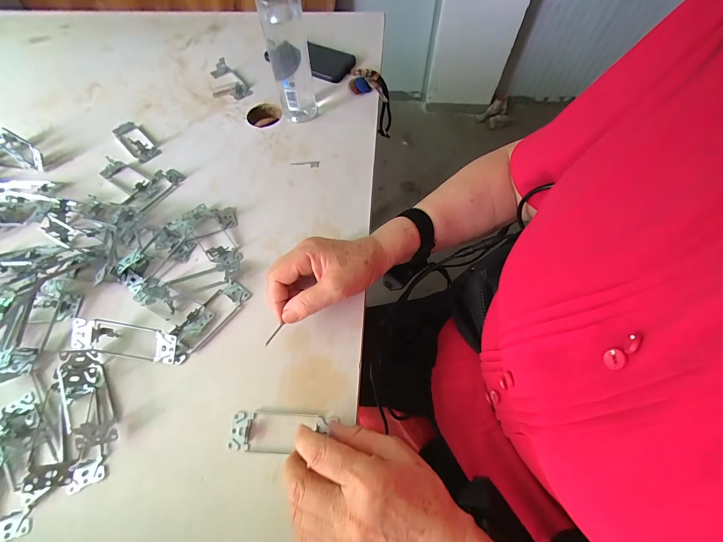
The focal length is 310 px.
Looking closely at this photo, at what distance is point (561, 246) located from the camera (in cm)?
23.5

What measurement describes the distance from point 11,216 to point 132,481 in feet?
1.336

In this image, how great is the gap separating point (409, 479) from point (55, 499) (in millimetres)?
326

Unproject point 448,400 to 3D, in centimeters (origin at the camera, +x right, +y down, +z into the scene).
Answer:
(10.9, 16.1, 38.4)

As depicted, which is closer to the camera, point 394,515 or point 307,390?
point 394,515

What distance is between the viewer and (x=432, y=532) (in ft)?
0.740

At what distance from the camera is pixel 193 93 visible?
54.5 cm

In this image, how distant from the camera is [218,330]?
354 mm

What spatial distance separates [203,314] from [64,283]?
0.586ft

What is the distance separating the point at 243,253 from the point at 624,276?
1.239 ft

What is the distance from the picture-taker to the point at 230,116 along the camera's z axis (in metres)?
0.517

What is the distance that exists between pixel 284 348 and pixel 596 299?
285 millimetres

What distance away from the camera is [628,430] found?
0.544 ft

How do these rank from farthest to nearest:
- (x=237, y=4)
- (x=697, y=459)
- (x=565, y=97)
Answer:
(x=565, y=97), (x=237, y=4), (x=697, y=459)

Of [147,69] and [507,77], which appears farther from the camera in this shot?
[507,77]

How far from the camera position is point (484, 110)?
1.384 meters

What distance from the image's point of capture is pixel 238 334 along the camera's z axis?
34.9 cm

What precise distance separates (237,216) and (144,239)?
12.3 centimetres

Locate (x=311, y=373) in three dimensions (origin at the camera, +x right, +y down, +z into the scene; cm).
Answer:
(-5.4, 11.0, 32.9)

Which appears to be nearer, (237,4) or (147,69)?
(147,69)

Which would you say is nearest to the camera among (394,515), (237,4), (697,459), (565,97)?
(697,459)

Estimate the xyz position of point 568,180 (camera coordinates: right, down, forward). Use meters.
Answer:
(0.169, -0.074, 0.251)

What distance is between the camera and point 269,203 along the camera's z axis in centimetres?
43.4
